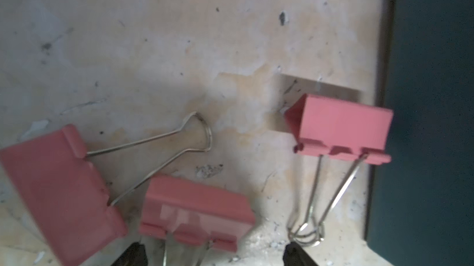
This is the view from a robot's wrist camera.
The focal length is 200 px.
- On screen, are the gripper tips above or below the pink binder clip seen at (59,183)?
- The gripper tips appear below the pink binder clip seen at (59,183) in the photo.
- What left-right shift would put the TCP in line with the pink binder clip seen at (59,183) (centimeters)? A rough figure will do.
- Roughly 6 cm left for the pink binder clip seen at (59,183).
